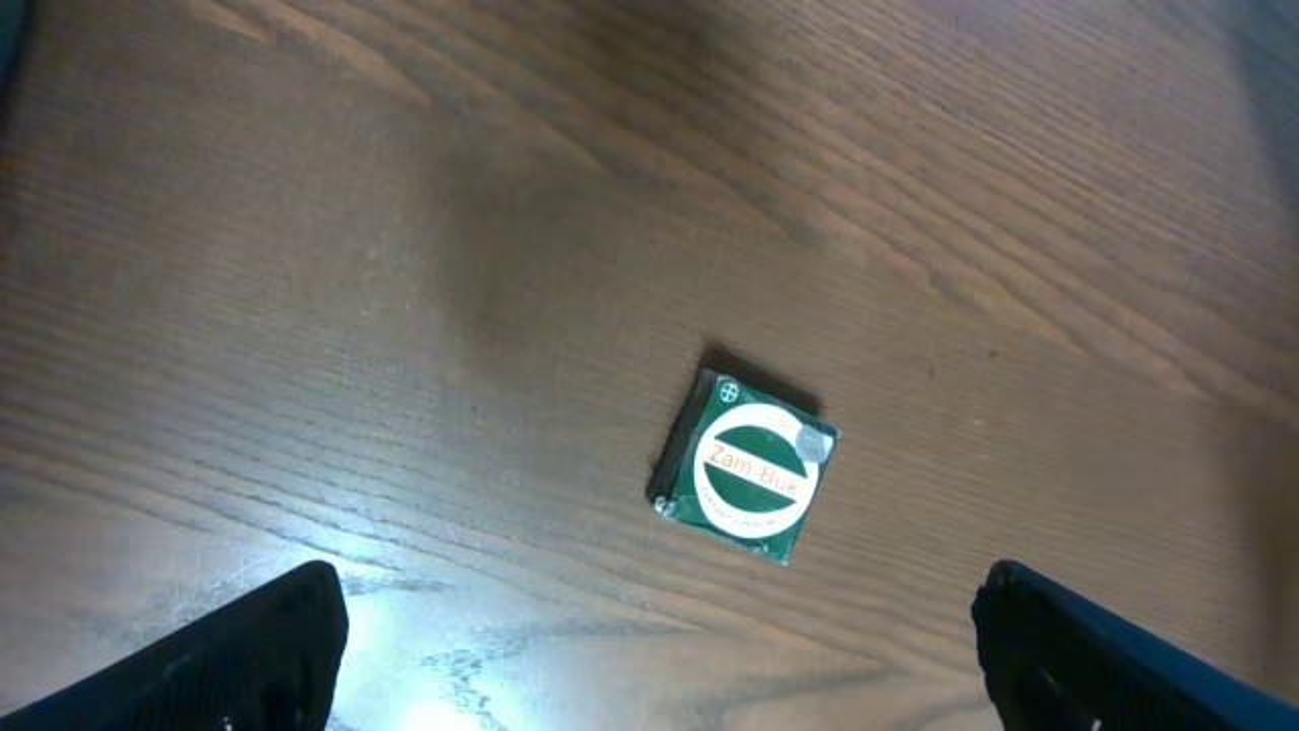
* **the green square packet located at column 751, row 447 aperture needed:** 6 cm
